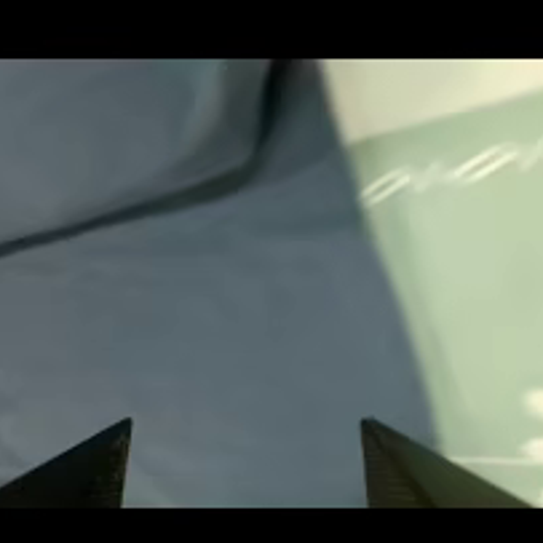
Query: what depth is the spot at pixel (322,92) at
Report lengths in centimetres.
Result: 24.7
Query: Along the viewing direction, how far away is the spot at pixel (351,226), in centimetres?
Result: 25.8
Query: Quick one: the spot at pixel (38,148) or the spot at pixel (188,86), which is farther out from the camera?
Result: spot at pixel (38,148)
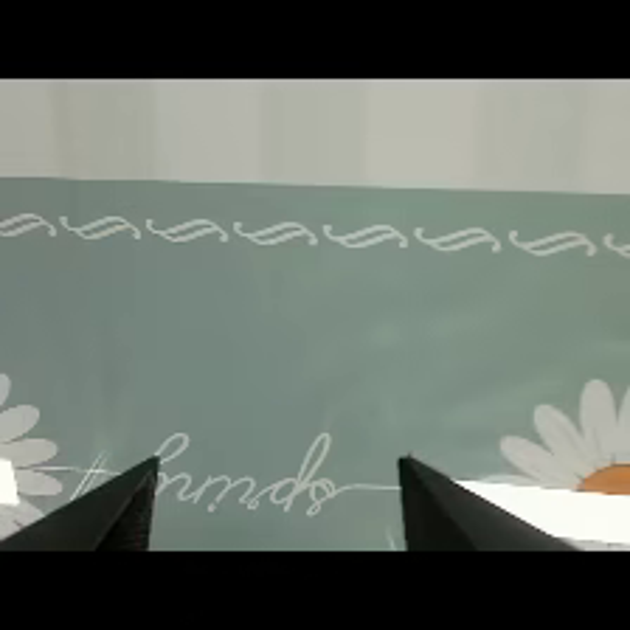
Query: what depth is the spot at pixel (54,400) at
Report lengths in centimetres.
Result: 31.8
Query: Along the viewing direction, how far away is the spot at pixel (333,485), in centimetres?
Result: 31.6
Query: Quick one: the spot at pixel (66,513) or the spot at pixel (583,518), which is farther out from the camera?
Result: spot at pixel (583,518)
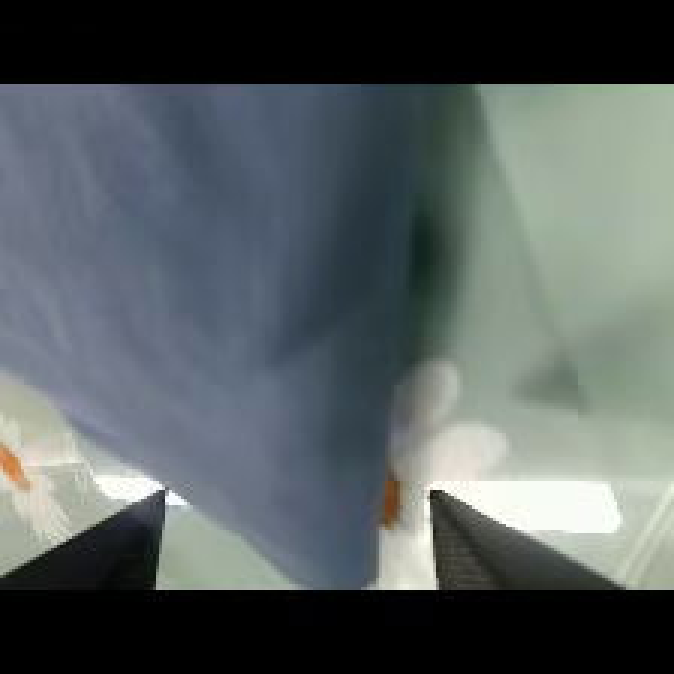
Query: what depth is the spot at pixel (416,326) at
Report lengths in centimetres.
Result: 18.9
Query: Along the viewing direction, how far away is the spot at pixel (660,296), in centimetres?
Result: 14.1
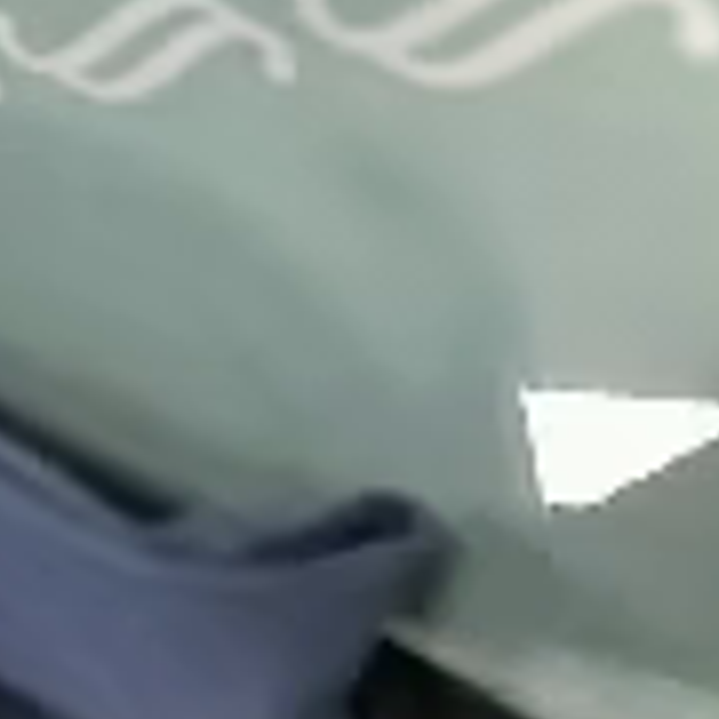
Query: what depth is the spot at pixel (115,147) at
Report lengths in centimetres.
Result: 18.5
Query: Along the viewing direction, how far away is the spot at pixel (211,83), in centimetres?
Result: 17.2
